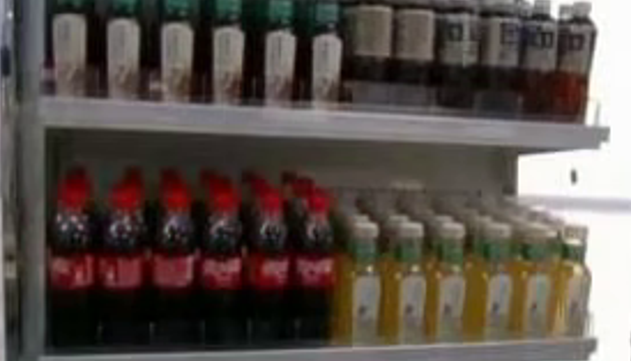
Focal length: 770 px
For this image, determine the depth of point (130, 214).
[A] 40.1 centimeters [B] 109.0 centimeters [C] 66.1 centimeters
[B]
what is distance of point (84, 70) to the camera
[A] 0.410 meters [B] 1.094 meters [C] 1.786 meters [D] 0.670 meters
[B]
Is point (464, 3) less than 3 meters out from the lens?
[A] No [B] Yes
[B]
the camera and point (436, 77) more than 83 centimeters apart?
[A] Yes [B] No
[A]
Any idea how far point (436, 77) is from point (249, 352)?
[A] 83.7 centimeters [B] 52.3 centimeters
[B]
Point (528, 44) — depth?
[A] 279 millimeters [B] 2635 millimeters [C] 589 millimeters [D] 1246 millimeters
[D]
